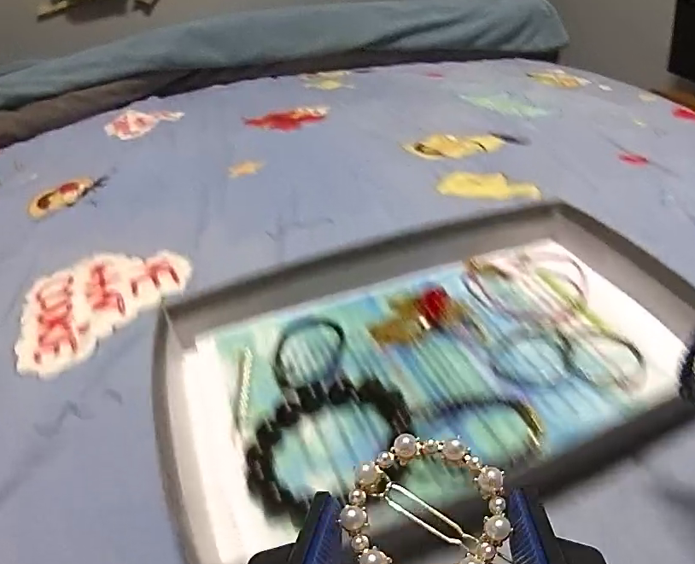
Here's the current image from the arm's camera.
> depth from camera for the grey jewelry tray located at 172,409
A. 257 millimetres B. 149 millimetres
A
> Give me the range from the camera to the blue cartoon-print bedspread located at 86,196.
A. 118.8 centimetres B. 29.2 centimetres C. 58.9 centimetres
C
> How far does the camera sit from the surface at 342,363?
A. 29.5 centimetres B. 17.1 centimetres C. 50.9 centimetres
A
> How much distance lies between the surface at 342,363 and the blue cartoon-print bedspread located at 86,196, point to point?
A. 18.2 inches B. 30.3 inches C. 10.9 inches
A
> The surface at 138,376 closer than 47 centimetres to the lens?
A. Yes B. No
A
